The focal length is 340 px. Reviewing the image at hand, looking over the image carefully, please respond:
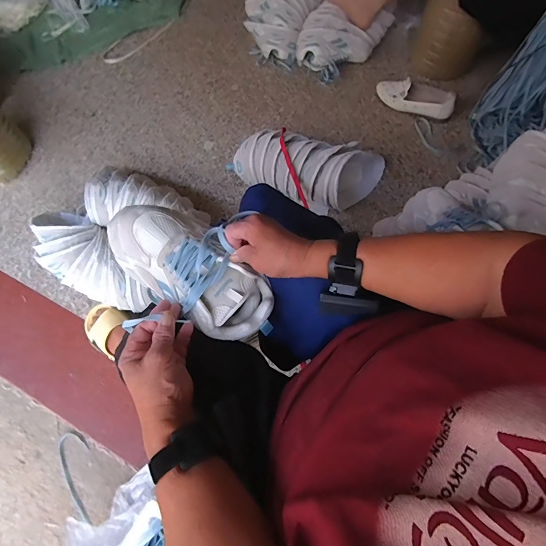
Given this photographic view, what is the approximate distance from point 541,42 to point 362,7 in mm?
535

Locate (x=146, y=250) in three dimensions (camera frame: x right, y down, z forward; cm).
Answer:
(-16.4, -3.0, 44.4)

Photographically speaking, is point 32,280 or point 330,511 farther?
point 32,280

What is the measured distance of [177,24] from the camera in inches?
48.96

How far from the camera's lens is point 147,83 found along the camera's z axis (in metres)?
1.155

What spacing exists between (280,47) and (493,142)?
72.0 cm

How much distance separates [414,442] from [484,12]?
1.088m

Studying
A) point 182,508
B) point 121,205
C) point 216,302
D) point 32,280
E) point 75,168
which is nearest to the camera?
point 182,508

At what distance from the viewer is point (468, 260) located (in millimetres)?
312

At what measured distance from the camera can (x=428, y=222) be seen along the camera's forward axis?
699 mm

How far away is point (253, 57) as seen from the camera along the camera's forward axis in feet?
3.833

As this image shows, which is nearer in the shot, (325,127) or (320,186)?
(320,186)

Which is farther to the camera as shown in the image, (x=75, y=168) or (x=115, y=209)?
(x=75, y=168)

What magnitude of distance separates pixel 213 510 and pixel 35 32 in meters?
1.638

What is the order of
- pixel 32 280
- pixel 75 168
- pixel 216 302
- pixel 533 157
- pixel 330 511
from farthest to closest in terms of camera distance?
pixel 75 168
pixel 32 280
pixel 533 157
pixel 216 302
pixel 330 511

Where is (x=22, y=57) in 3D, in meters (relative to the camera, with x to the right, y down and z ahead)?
(-0.863, -0.742, 1.171)

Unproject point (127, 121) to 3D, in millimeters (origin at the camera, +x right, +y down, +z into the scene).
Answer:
(-472, -490, 1103)

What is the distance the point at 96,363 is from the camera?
848mm

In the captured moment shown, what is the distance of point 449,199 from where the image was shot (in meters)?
0.706

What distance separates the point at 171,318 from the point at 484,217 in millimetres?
612

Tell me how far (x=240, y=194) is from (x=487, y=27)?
789 mm

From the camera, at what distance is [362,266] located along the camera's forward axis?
36.1 centimetres

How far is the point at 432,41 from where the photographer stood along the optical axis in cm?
99.3
